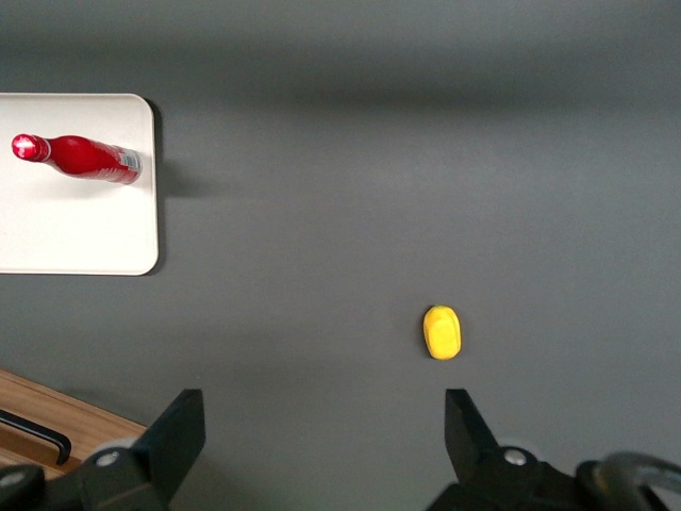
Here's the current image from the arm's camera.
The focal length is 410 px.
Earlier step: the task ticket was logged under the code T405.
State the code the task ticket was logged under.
The code was T405.

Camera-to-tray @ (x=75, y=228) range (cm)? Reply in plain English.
The tray @ (x=75, y=228) sits about 61.9 centimeters away.

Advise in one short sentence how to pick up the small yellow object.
Close the fingers gently across its narrower sides and lift it straight up.

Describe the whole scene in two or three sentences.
A plain grey surface is seen from above, with a white, round-cornered board at the left holding a red bottle lying on its side. A small, rounded yellow object sits by itself right of centre. Black gripper fingers reach in from the bottom edge, and part of a wooden item with a black handle shows at the lower left.

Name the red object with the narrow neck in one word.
Bottle

